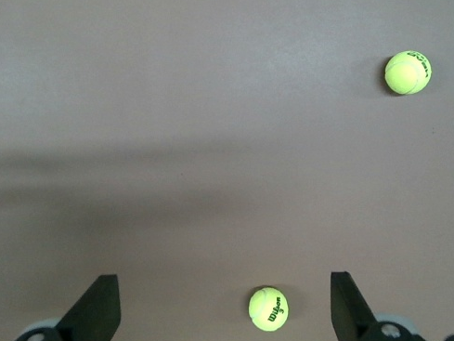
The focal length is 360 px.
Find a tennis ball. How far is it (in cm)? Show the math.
Position in the image: (408, 67)
Edge pixels: (408, 50), (408, 94)
Apparent size = 94 - 50 = 44 px
Actual size ≈ 6.6 cm
Distance = focal length · actual size / apparent size = 360 · 6.6 / 44 = 54.0 cm
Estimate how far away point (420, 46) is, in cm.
57.9
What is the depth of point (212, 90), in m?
0.593
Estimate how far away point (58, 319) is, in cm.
65.9
